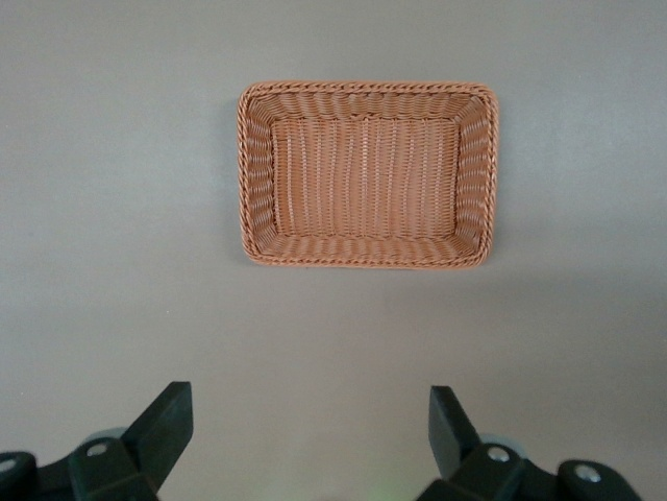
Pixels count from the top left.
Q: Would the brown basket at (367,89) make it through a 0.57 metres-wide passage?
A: yes
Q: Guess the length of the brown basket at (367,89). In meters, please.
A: 0.348
